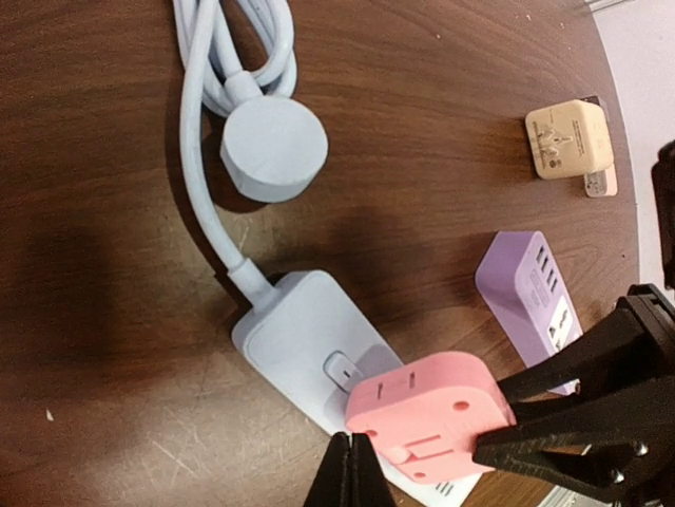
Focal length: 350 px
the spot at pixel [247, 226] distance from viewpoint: 5.6 inches
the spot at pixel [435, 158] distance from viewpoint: 7.8 inches
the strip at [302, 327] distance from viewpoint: 4.9 inches
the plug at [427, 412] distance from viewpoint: 4.3 inches
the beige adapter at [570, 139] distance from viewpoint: 8.7 inches
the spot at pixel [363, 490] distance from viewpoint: 2.5 inches
